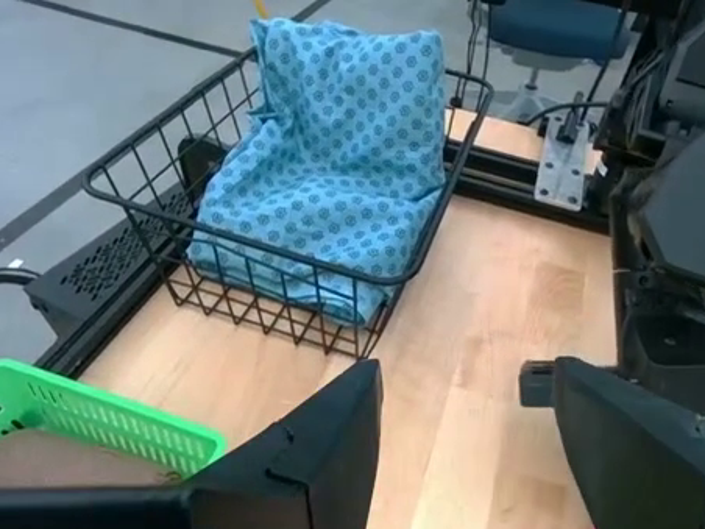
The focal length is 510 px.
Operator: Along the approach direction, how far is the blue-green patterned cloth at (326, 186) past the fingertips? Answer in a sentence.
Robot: Along the tool axis, the blue-green patterned cloth sits beyond the tool tip by 33.0 centimeters.
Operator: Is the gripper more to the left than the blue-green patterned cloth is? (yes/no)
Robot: No.
